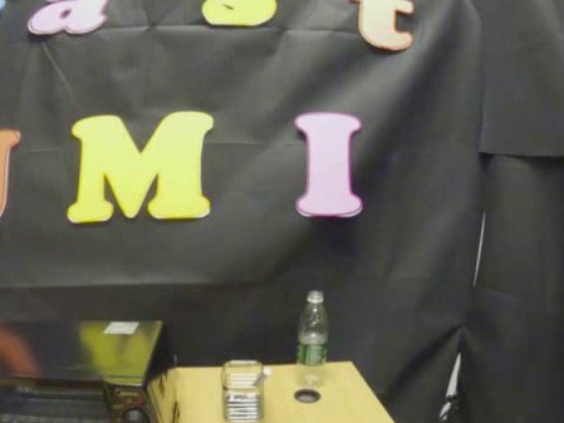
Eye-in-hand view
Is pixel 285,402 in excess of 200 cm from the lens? no
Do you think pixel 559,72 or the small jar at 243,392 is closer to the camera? small jar at 243,392
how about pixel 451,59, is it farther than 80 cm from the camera yes
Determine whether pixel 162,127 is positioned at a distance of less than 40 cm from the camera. no
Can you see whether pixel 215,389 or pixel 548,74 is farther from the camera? pixel 548,74
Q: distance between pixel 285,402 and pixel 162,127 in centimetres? 78.5
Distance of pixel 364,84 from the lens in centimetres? 105.3
